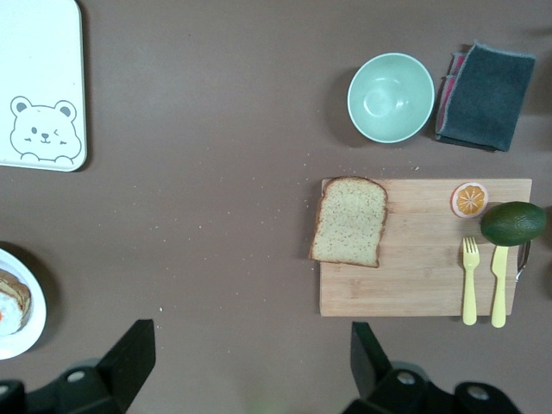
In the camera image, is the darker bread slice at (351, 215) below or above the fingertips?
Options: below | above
above
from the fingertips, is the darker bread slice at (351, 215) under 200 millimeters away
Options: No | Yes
No
